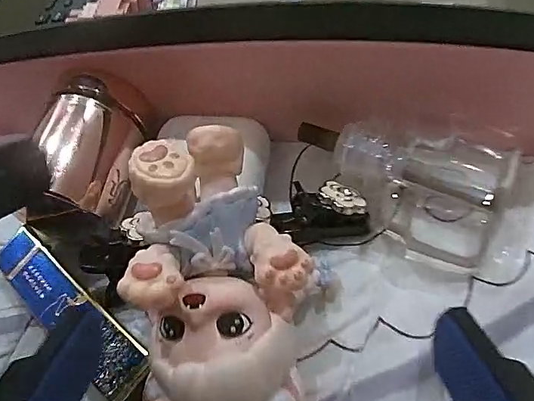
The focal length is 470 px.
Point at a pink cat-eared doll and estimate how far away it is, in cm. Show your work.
Position in the image: (220, 348)
Endpoints: (126, 271), (313, 287)
Size in pixels = √((313 − 126)² + (287 − 271)²) = 188 px
Real size ≈ 4.5 cm
Depth = focal length × real size ÷ size in pixels = 470 × 4.5 ÷ 188 = 11.2 cm
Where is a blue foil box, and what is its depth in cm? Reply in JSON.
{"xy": [28, 265], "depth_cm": 14.8}
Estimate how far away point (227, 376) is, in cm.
10.2
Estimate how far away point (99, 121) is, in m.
0.154
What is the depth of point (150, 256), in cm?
10.4
